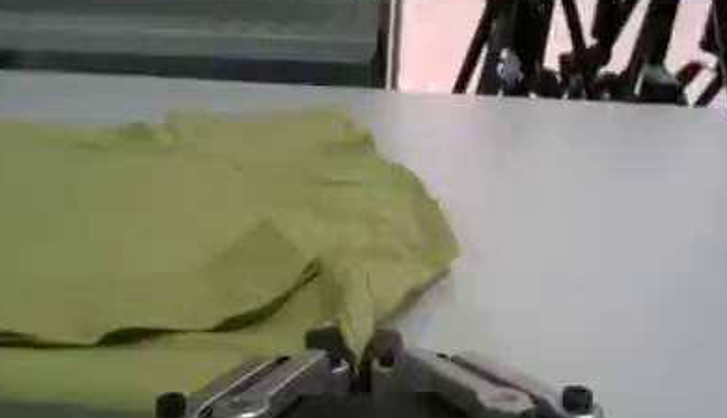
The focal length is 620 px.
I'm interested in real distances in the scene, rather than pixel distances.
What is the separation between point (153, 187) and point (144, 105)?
190mm

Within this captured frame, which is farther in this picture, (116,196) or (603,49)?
(603,49)

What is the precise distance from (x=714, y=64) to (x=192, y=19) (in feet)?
3.418

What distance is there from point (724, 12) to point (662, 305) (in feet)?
3.425

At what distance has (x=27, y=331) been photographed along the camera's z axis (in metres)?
0.247

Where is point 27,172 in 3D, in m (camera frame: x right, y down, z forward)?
(-0.219, -0.024, 0.391)

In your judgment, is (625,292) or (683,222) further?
(683,222)

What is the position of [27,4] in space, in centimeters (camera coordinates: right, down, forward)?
(-68.5, -41.4, 122.0)

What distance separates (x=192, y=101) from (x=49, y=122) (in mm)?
121

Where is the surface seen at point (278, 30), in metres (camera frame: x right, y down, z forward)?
(-0.150, -0.312, 1.078)

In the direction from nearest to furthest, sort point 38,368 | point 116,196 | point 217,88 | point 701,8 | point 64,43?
point 38,368 < point 116,196 < point 217,88 < point 64,43 < point 701,8

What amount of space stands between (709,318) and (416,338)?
0.143 meters

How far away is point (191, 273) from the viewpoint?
0.955 ft

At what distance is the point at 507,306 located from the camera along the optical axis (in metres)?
0.301

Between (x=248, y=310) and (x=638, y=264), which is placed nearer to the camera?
(x=248, y=310)

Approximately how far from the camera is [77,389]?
22.0 cm

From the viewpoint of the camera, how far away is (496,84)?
1083 mm

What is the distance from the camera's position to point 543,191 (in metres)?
0.414

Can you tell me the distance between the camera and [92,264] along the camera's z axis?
0.308m

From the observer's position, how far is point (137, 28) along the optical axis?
3.526 ft

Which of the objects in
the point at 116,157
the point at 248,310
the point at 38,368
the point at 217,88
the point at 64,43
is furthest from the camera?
the point at 64,43

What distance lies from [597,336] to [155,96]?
444 mm

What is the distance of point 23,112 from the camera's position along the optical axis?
51.7 cm
